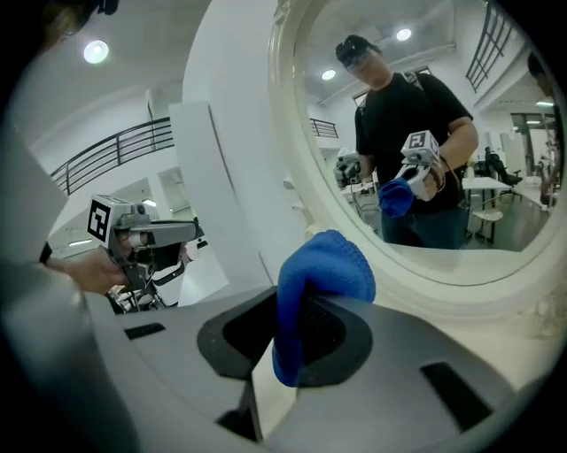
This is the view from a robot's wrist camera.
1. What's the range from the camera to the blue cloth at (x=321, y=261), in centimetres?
about 9.8 centimetres
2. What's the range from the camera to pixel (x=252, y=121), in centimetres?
about 37.6 centimetres
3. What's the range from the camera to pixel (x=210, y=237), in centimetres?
about 69.0 centimetres
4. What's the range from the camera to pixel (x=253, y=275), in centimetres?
about 83.6 centimetres
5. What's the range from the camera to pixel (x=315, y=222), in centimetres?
about 27.9 centimetres
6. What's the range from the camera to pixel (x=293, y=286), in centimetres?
about 8.9 centimetres
